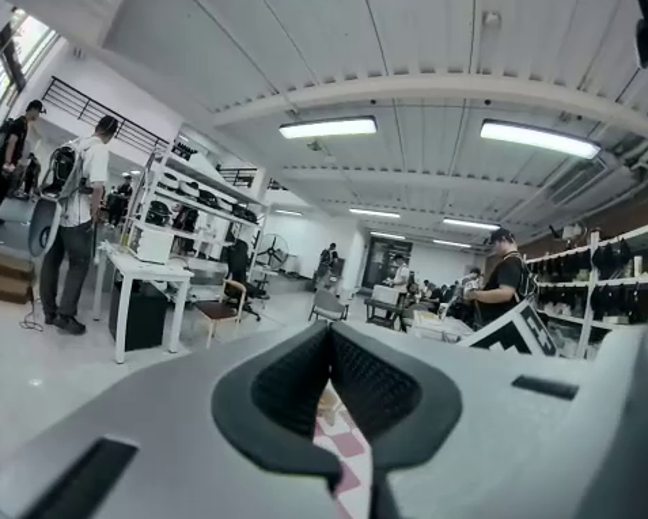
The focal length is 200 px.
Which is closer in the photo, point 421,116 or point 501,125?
point 501,125

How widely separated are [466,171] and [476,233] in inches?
100.89

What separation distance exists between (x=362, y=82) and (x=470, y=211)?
3.920m

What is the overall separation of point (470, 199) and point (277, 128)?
12.312 ft

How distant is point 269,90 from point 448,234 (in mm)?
4944

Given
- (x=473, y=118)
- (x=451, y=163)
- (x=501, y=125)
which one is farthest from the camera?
(x=451, y=163)

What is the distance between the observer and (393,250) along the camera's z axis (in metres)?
5.225

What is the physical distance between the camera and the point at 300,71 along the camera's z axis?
1.478 m

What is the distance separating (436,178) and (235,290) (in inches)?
138.22

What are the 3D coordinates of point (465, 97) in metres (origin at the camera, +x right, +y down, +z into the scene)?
(1.177, -1.283, 1.134)

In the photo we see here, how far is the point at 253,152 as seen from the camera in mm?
3424

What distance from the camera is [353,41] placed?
1.050m

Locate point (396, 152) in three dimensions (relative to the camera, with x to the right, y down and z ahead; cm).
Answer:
(106.9, -154.3, 262.7)

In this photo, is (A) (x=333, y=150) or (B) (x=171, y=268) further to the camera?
(A) (x=333, y=150)

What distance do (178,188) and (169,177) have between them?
6.96 inches

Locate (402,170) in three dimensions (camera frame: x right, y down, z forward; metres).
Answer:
(1.352, -1.485, 3.109)

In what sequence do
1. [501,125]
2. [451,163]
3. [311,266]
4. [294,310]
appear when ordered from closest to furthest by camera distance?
[501,125] < [451,163] < [294,310] < [311,266]

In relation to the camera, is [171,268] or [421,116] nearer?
[171,268]

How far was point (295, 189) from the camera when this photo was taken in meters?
4.627

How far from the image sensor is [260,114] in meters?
2.068

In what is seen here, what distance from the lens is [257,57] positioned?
1337mm

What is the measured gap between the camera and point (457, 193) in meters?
3.299

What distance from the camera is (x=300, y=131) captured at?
6.589 feet
